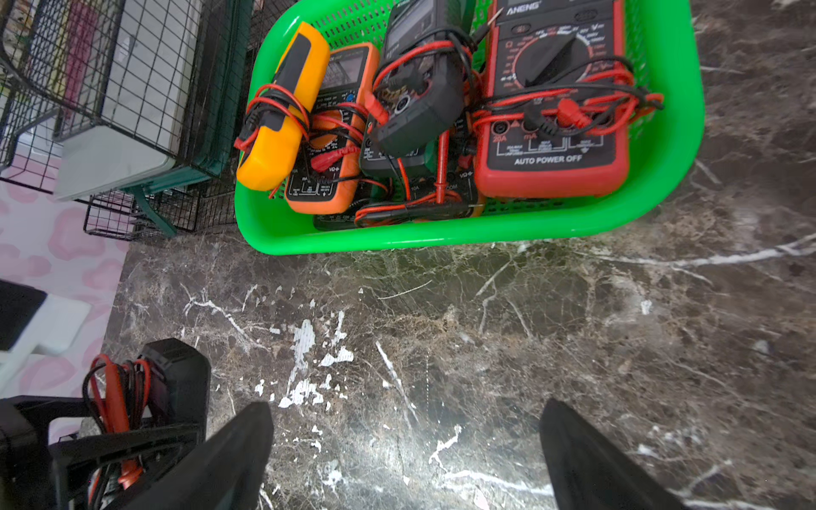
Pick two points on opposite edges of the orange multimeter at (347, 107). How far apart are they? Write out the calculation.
Real span: about 17.6 cm
Edges: (312, 214), (369, 43)
Apparent span = sqrt((369 - 312)^2 + (214 - 43)^2) = 180 px
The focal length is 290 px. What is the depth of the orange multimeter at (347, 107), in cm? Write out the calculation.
Distance from the camera = focal length * real span / apparent span = 290 * 17.6 / 180 = 28.4 cm
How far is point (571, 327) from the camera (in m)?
0.248
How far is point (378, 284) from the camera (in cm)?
32.9
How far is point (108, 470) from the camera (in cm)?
15.3
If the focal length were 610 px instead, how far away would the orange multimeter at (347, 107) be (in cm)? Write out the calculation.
Distance from the camera = focal length * real span / apparent span = 610 * 17.6 / 180 = 59.6 cm
